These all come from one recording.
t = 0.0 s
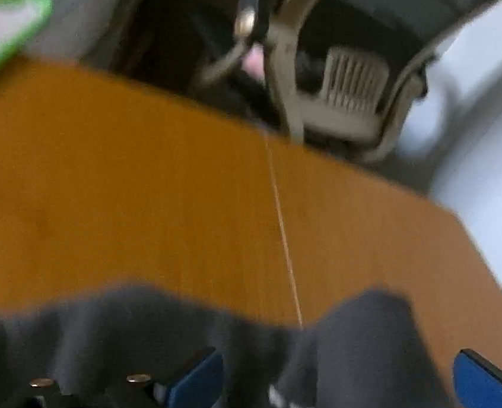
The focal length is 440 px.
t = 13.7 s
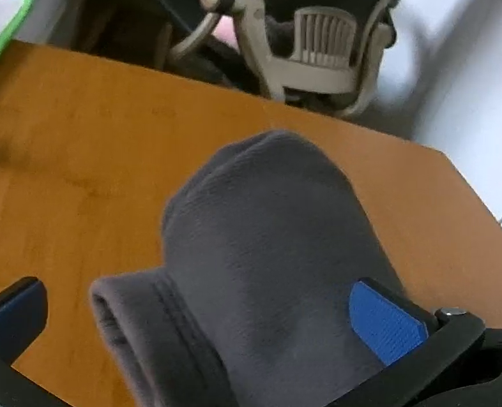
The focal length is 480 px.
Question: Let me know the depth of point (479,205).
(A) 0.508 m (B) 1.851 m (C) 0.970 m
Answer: (A) 0.508 m

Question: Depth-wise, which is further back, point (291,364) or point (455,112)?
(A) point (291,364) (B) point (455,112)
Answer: (B) point (455,112)

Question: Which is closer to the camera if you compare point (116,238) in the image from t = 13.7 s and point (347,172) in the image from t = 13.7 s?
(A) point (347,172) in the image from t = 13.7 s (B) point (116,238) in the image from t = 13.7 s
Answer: (B) point (116,238) in the image from t = 13.7 s

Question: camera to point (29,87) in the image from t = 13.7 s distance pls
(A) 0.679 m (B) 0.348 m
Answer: (B) 0.348 m

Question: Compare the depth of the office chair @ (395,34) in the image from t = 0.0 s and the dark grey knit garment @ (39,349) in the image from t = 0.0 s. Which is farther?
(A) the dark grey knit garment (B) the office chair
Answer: (B) the office chair

